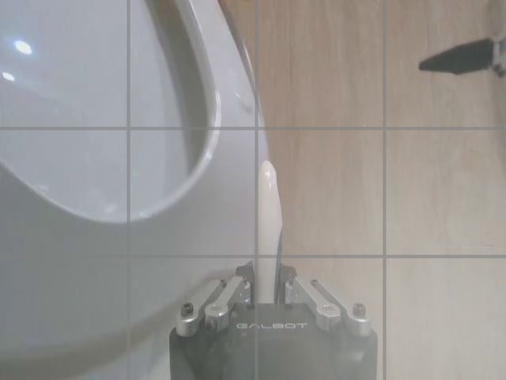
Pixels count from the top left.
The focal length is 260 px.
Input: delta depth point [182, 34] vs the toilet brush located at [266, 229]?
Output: About 13.2 cm.
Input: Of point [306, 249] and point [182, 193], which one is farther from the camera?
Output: Point [306, 249].
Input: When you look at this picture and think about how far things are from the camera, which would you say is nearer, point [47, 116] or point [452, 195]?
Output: Point [47, 116].
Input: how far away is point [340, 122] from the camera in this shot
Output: About 58.7 cm.
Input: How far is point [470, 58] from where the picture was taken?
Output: About 26.4 cm.
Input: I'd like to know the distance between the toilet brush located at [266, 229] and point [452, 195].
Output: About 43.0 cm.
